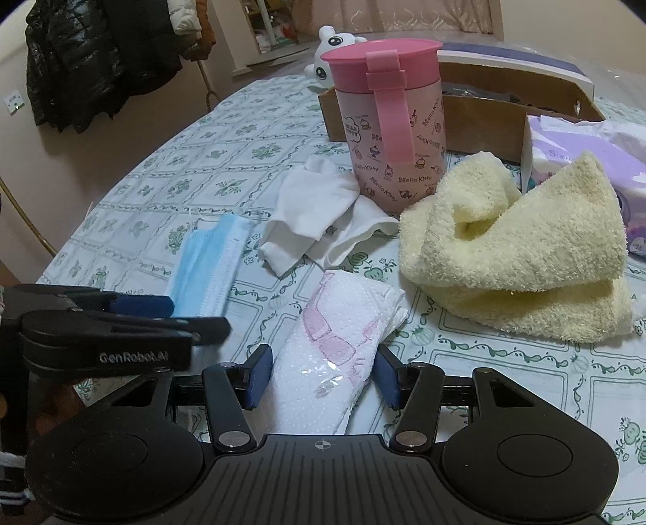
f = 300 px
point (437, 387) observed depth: 8 cm
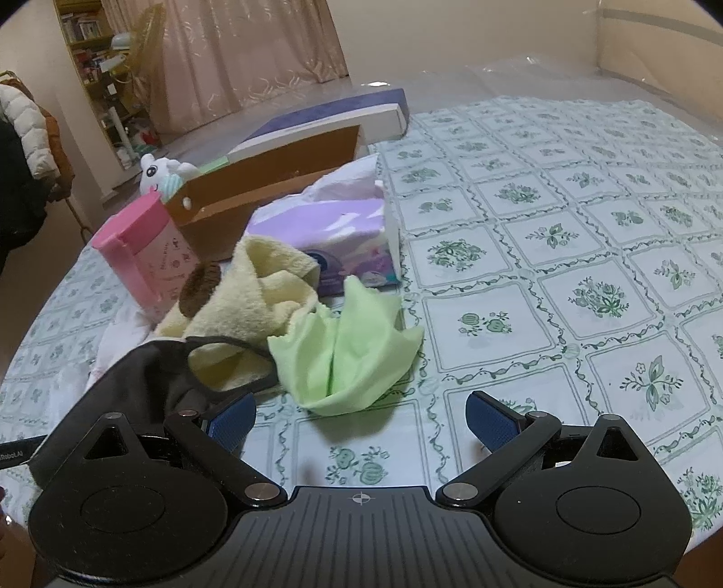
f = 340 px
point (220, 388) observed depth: 23 cm
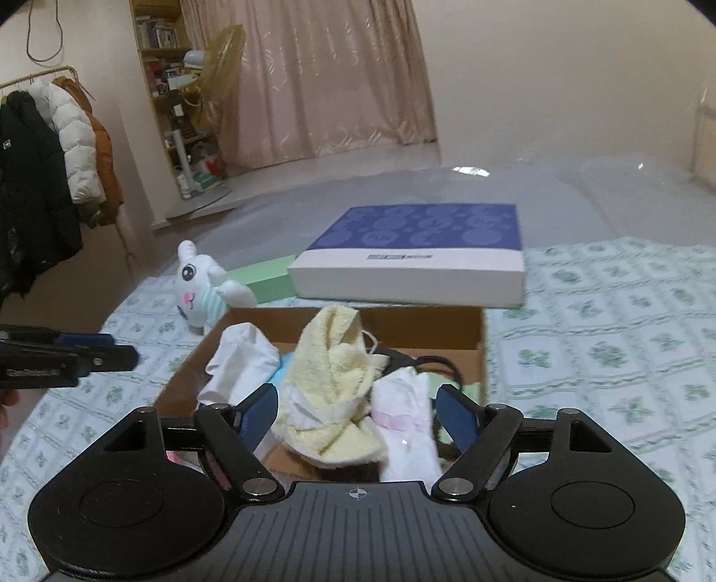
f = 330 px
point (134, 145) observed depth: 129 cm
